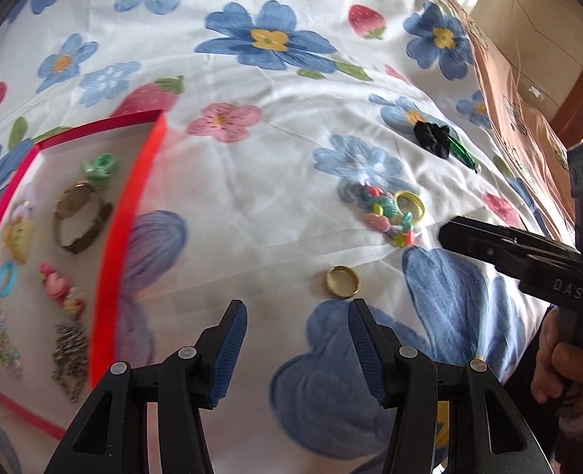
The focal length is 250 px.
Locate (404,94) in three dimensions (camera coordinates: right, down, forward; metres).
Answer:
(0.232, -0.299, 0.413)

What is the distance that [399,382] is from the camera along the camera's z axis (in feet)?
0.205

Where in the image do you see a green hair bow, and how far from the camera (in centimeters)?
[100,167], 16.3 centimeters

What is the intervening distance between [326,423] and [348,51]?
0.621 metres

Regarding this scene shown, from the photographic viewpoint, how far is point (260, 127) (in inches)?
9.60

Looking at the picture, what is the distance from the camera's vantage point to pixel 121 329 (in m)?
0.118

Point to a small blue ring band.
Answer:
(6, 278)

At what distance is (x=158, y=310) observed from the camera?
0.129 m

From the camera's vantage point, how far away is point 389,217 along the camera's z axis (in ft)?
0.654

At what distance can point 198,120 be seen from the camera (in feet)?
0.786

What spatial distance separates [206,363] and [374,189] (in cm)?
19.3

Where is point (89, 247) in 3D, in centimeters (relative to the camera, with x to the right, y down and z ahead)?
(-15.7, 0.7, 14.5)

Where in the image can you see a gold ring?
[342,281]

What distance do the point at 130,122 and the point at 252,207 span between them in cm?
18.0

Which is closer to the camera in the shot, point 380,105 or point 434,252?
point 434,252

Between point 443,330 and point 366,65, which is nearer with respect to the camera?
point 443,330

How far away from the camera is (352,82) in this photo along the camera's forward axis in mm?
364

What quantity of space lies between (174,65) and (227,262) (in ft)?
1.151

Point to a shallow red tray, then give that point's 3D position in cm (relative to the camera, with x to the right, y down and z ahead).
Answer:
[127,224], at (-11.7, -0.9, 14.8)

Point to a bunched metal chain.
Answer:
(69, 355)

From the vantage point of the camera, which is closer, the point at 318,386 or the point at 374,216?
the point at 318,386

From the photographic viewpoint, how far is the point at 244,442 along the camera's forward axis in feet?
0.292

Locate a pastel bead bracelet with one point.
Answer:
(1,347)
